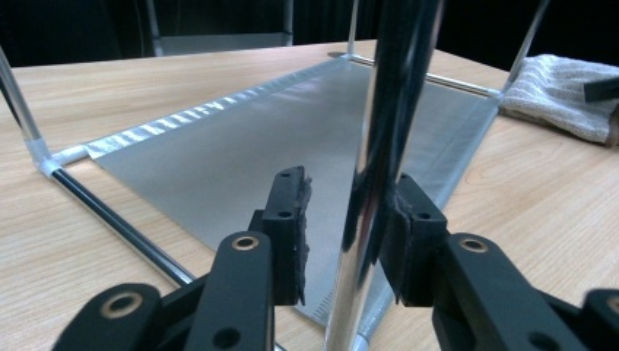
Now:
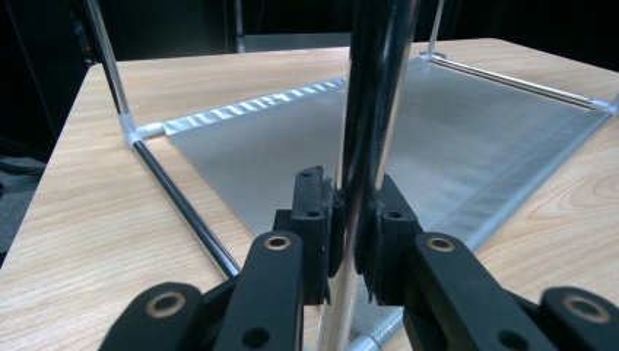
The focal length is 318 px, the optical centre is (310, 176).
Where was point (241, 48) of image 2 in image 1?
[159, 51]
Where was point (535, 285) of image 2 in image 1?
hidden
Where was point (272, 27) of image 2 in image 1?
[192, 28]
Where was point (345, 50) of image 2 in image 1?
[253, 52]
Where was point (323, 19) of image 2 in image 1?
[246, 20]
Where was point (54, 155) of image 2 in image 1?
out of view
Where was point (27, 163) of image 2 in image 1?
out of view
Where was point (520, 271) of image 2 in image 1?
hidden
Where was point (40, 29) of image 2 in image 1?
out of view
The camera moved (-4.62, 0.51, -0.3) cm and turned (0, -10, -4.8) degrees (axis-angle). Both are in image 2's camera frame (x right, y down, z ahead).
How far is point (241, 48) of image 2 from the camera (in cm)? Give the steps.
Same point in image 1: (159, 51)
Lens distortion: small
With the camera's turn undone = (159, 51) rotated by (0, 10, 4.8) degrees = (232, 49)
Parallax in x = 232 - 241 = -9 px, too small to triangulate
Depth by eye: about 168.5 cm
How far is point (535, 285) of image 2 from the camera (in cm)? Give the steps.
Same point in image 1: hidden, so can't triangulate
Depth by eye: about 18.0 cm
